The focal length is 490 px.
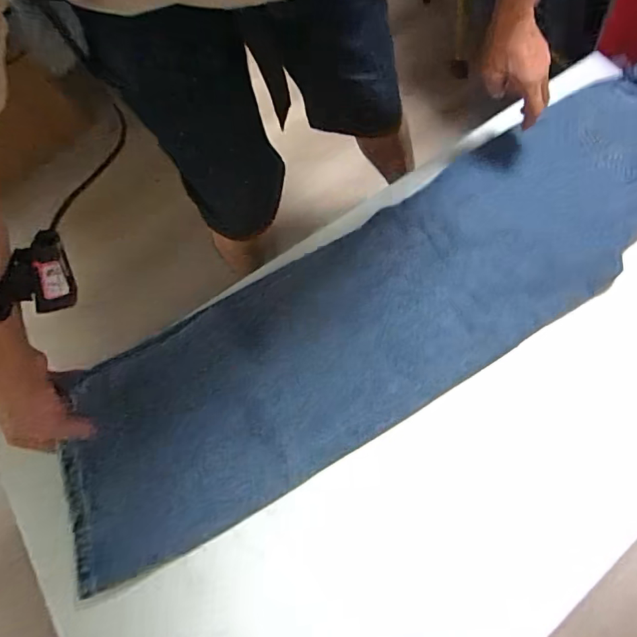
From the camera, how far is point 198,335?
614mm

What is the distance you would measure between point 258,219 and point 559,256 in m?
0.42

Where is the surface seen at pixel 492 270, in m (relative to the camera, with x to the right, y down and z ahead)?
(0.211, -0.060, 0.563)

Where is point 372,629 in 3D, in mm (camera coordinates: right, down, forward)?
(63, 309, 566)

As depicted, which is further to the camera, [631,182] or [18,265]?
[631,182]

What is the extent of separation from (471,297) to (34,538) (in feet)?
1.73

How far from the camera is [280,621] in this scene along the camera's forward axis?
0.56m

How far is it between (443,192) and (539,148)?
0.17 m

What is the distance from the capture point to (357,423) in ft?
1.86

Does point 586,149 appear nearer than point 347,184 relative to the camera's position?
Yes

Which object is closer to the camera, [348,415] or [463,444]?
[348,415]

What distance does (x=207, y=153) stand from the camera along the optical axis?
65.3 cm

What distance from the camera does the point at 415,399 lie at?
0.57m

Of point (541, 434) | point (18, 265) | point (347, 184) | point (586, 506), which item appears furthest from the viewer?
point (347, 184)

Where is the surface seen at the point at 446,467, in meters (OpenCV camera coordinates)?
(0.170, 0.184, 0.654)

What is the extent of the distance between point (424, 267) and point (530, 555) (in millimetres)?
338

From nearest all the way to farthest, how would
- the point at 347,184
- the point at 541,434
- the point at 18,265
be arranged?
the point at 18,265
the point at 541,434
the point at 347,184

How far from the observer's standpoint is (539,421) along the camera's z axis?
2.114 ft

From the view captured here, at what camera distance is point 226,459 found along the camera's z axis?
0.58 metres

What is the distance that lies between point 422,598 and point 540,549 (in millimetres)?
139

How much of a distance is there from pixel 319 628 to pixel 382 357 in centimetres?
27.2

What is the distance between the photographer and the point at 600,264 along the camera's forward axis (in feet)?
1.81

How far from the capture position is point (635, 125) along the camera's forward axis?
60.1cm
